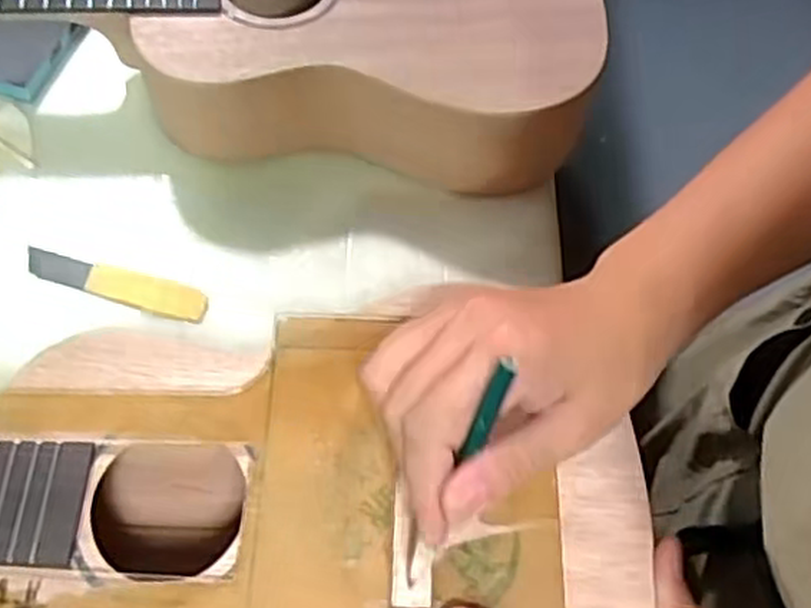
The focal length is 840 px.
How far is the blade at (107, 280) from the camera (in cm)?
45.3
